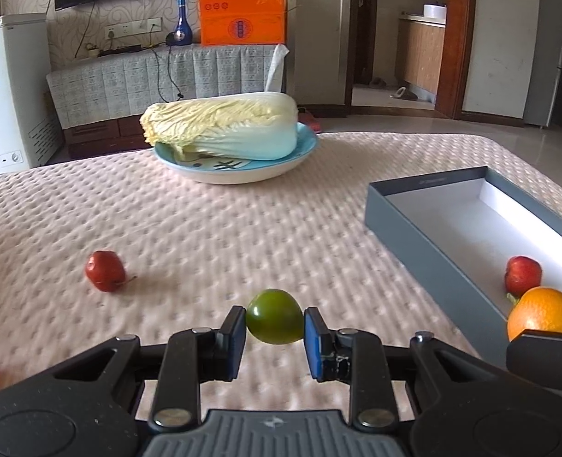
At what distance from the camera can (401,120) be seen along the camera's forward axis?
2.307 meters

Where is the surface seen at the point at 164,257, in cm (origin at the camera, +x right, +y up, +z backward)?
(-9.7, -2.4, -27.6)

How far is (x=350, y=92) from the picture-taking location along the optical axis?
215.1cm

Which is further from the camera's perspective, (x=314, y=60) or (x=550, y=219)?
(x=314, y=60)

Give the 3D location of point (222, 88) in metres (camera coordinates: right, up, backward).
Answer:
(-0.285, 0.693, -1.593)

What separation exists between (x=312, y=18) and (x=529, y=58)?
2054 millimetres

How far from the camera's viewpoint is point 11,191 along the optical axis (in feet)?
1.228

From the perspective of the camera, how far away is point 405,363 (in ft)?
0.301

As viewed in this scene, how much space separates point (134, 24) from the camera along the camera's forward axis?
1.631m

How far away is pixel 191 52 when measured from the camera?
4.747 feet

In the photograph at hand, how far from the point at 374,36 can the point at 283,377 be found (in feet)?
11.876

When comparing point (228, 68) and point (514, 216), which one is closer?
point (514, 216)

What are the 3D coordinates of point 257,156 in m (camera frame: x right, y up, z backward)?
(-0.028, 0.086, -0.400)

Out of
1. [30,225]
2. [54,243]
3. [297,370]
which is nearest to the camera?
[297,370]

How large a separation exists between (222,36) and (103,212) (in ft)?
4.781

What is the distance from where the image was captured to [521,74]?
2.247 m

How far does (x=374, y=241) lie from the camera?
300mm

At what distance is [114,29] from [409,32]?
106.23 inches

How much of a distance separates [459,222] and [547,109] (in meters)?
3.553

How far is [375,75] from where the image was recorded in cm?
328.4

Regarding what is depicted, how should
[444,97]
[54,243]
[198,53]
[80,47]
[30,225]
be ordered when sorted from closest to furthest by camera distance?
[54,243], [30,225], [198,53], [80,47], [444,97]

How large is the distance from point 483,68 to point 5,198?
2.972 metres

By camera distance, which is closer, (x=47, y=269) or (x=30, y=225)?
(x=47, y=269)
